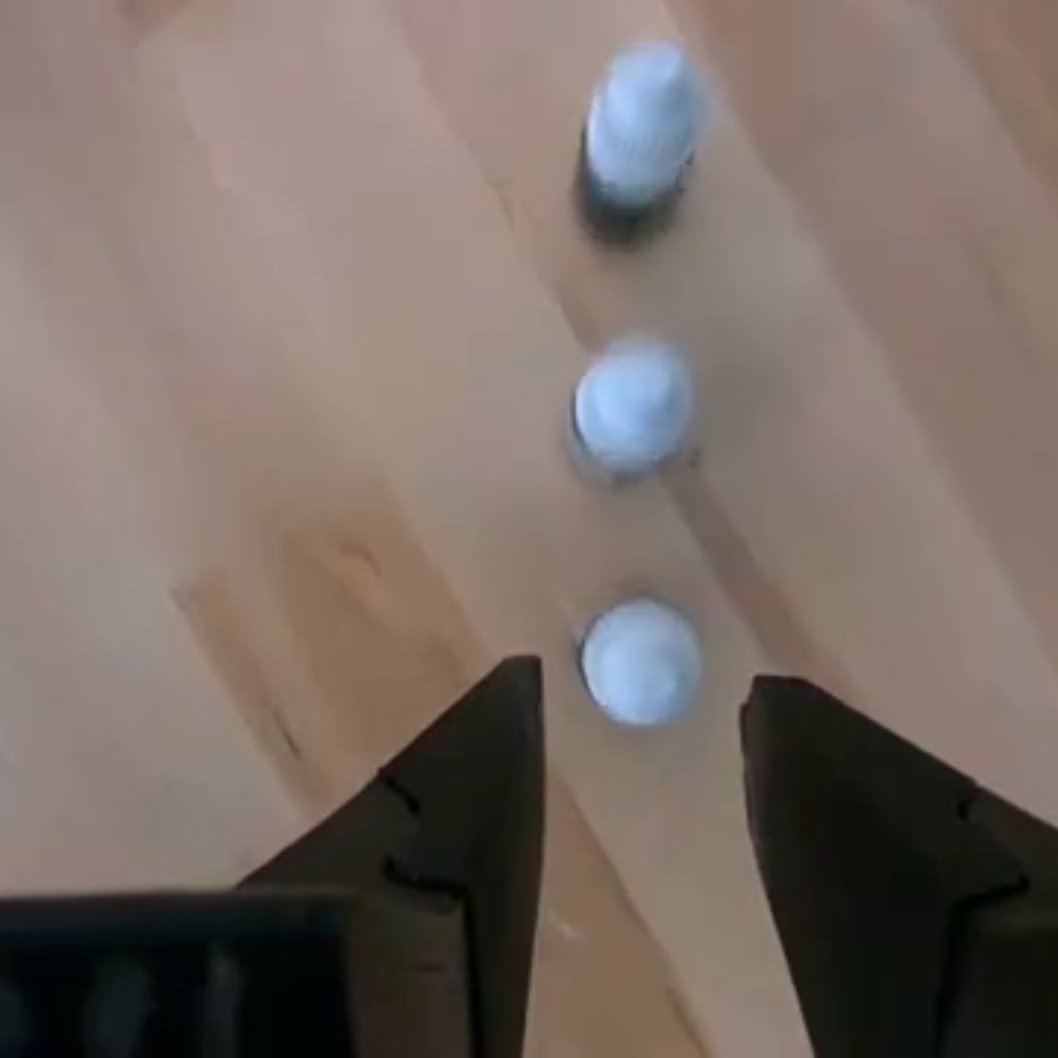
The span of the tiny white-capped bottle near 642,659 from edge to edge is 2 centimeters.
As the crow flies, the tiny white-capped bottle near 642,659 to the small bottle near 650,104 is 8 centimeters.
